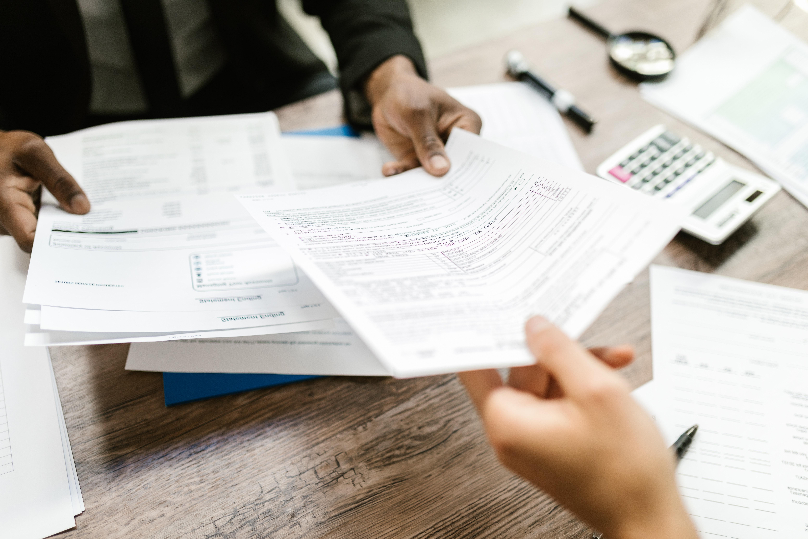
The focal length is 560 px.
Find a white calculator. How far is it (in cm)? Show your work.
Position in the image: (689, 182)
Endpoints: (618, 151), (757, 209)
Span in the image = √((757 - 618)² + (209 - 151)²) = 151 px
Real span ≈ 13.6 cm
Depth = focal length · real span / span in the image = 560 · 13.6 / 151 = 50.4 cm
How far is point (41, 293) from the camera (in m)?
0.355
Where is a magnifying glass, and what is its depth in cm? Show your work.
Position in the image: (633, 50)
Endpoints: (569, 16), (671, 70)
Span in the image = √((671 - 569)² + (70 - 16)²) = 115 px
Real span ≈ 13.0 cm
Depth = focal length · real span / span in the image = 560 · 13.0 / 115 = 63.3 cm
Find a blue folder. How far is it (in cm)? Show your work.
Position in the image: (233, 382)
Endpoints: (201, 399), (349, 125)
Span in the image = √((349 - 201)² + (399 - 125)²) = 311 px
Real span ≈ 21.6 cm
Depth = focal length · real span / span in the image = 560 · 21.6 / 311 = 38.9 cm
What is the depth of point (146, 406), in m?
0.380
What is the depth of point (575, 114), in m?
0.575
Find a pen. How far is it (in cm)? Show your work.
Position in the image: (549, 90)
Endpoints: (506, 56), (591, 126)
Span in the image = √((591 - 506)² + (126 - 56)²) = 110 px
Real span ≈ 11.6 cm
Depth = focal length · real span / span in the image = 560 · 11.6 / 110 = 59.1 cm
